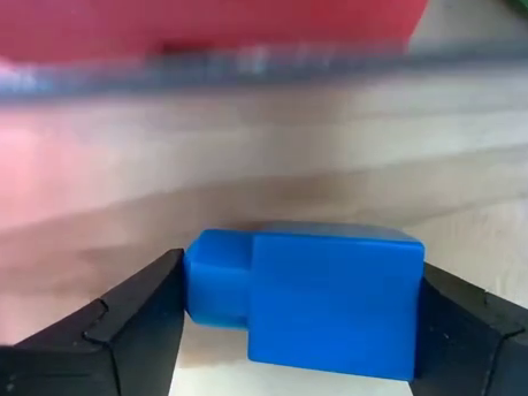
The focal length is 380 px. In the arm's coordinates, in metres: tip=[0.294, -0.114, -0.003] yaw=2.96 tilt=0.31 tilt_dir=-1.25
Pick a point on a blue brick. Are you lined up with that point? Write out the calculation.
Blue brick: pixel (310, 283)
Spot straight below the gripper: (290, 270)
Error right in the picture ≈ 0.006 m
Error up in the picture ≈ 0.003 m
Picture right, in the arm's axes = (cos(yaw), sin(yaw)) = (cos(2.96), sin(2.96)) = (-0.984, 0.181)
Picture up, in the arm's axes = (-sin(yaw), cos(yaw)) = (-0.181, -0.984)
Move = error right · picture right + error up · picture up = 0.006 · (-0.984, 0.181) + 0.003 · (-0.181, -0.984) = (-0.006, -0.002) m
Target = tip + move = (0.294, -0.114) + (-0.006, -0.002) = (0.288, -0.116) m
Length of the move = √((-0.006)² + (-0.002)²) = 0.006 m
Lined up (within 0.02 m)? 0.006 < 0.02, so yes
